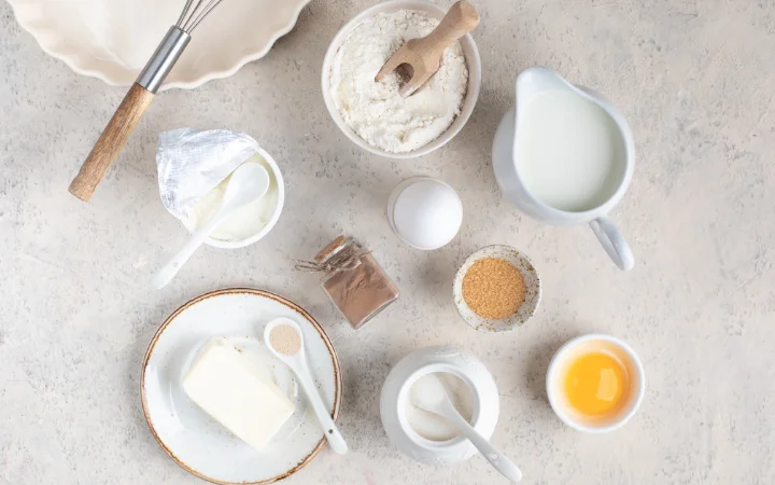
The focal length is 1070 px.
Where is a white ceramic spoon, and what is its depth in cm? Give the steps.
Position in the image: (307, 383)
Edges: (275, 319), (342, 454)
Apparent size = √((342 − 275)² + (454 − 319)²) = 151 px
Actual size ≈ 10.3 cm
Depth = focal length × actual size ÷ apparent size = 1070 × 10.3 ÷ 151 = 73.0 cm
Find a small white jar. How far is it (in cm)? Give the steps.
Position in the image: (403, 397)
Edges: (388, 437), (488, 371)
Apparent size = √((488 − 388)² + (437 − 371)²) = 120 px
Actual size ≈ 7.9 cm
Depth = focal length × actual size ÷ apparent size = 1070 × 7.9 ÷ 120 = 70.4 cm
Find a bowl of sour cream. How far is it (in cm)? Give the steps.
Position in the image: (244, 216)
Edges: (191, 232), (282, 181)
Apparent size = √((282 − 191)² + (232 − 181)²) = 104 px
Actual size ≈ 7.0 cm
Depth = focal length × actual size ÷ apparent size = 1070 × 7.0 ÷ 104 = 72.0 cm
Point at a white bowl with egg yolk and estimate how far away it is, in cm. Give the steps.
Position in the image: (573, 357)
Edges: (547, 371), (643, 395)
Apparent size = √((643 − 547)² + (395 − 371)²) = 99 px
Actual size ≈ 6.9 cm
Depth = focal length × actual size ÷ apparent size = 1070 × 6.9 ÷ 99 = 74.6 cm
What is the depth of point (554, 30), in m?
0.745
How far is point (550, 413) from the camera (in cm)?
76.4
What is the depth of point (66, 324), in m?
0.758
